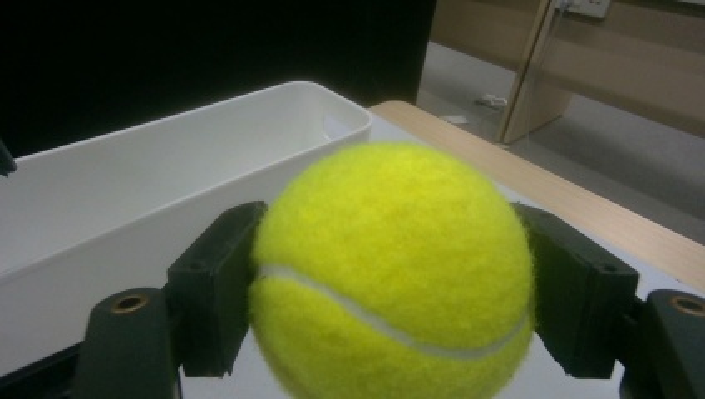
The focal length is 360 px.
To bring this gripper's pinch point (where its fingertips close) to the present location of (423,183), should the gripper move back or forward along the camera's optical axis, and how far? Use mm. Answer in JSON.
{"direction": "back", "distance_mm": 53}

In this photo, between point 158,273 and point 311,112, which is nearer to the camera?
point 158,273

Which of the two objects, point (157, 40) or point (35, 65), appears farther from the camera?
point (157, 40)

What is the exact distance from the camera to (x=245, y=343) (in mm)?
228

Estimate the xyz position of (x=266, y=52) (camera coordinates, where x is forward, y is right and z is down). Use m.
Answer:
(1.196, -0.283, -0.487)

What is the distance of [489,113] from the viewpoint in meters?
1.942

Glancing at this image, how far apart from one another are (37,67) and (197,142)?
0.902m

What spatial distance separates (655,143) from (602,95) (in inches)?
29.58

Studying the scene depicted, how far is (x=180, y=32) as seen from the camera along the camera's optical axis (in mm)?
1000

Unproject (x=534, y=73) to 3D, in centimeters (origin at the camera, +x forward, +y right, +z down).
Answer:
(149.8, 76.1, -52.2)

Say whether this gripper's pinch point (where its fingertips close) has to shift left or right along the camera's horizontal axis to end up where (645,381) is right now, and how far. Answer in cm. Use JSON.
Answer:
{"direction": "right", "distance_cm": 4.1}

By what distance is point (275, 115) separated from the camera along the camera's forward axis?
308 mm

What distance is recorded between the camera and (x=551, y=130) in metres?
1.850

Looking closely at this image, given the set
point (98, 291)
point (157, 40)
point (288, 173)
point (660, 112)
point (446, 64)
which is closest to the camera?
point (98, 291)

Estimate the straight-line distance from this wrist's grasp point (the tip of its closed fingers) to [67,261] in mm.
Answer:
150

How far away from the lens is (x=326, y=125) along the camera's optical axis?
321 millimetres

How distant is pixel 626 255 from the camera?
0.979ft

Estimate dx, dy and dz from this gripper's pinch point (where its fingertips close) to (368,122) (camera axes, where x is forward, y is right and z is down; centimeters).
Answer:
(15.4, 0.3, -6.3)

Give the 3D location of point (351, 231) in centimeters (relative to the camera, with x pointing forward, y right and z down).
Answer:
(5.9, 0.0, 0.5)

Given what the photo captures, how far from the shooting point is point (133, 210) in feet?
0.850

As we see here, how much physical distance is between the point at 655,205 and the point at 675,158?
47.3cm

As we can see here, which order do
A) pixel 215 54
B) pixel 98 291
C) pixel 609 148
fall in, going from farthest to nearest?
1. pixel 609 148
2. pixel 215 54
3. pixel 98 291

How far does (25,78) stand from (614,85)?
70.68 inches

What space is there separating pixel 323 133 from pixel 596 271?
0.903ft

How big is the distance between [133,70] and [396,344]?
1.169 m

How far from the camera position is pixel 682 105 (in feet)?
3.907
